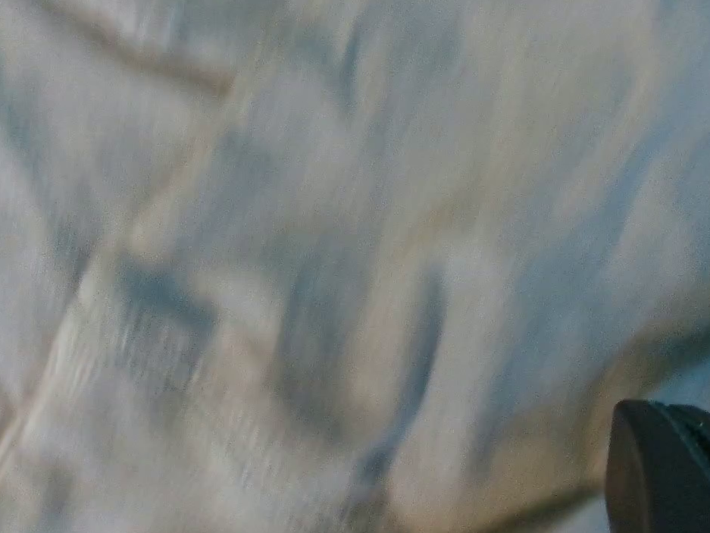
Query: Is the separation between the surface at (303, 383) and the camera under 30 centimetres?
Result: yes
Query: Estimate the camera's range to the surface at (483, 170). Spell it out.
Result: fourteen centimetres
Query: What depth does the camera see the surface at (360, 516) at? Spell it out.
Result: fourteen centimetres
Query: Is it more than 5.9 centimetres from the camera to the surface at (68, 456)?
Result: yes
Query: depth of the surface at (415, 233)
Spell it out.
Result: fourteen centimetres
Query: distance from camera to the surface at (563, 149)? Spell it out.
Result: fourteen centimetres
